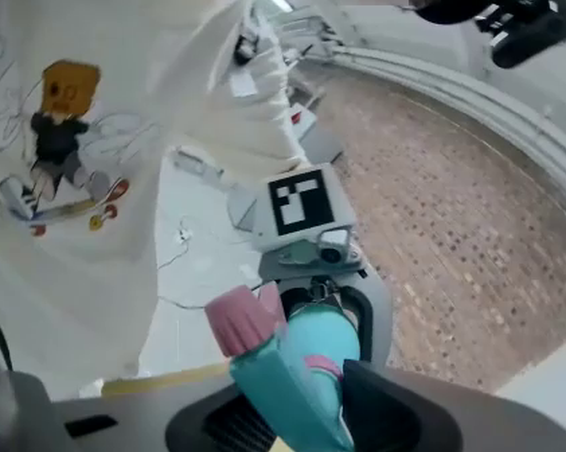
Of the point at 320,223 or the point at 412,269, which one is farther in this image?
the point at 412,269

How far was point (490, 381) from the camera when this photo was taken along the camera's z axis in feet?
2.21

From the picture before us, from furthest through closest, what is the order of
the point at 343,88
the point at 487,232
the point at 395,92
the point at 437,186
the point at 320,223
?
the point at 343,88
the point at 395,92
the point at 437,186
the point at 487,232
the point at 320,223

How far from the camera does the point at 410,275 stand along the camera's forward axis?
1.38m

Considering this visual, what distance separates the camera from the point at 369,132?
211.7cm

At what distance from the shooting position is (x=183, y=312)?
1.36 meters

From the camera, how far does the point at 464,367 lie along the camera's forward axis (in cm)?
84.6

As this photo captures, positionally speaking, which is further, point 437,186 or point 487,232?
point 437,186

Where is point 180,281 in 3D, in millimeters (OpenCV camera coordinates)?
(-837, 423, 1548)

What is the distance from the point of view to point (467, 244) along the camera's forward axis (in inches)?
44.12

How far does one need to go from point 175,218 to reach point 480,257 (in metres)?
2.71

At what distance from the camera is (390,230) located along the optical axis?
1627 millimetres

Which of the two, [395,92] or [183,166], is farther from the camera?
[183,166]

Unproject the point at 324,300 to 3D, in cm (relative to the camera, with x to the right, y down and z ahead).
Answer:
(4.0, 7.2, 18.4)

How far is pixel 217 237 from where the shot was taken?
2256 mm

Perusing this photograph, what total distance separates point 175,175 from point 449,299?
3300 mm

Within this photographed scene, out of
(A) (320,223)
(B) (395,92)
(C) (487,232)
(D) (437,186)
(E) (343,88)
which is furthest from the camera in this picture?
(E) (343,88)

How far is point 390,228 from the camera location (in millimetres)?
1634

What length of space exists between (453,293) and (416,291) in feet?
0.96

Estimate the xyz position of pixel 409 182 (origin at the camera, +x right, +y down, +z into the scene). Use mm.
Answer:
(1103, -428, 1609)

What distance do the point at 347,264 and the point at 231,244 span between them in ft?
7.39

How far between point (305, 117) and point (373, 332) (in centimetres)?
221.3

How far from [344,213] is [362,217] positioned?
1856mm
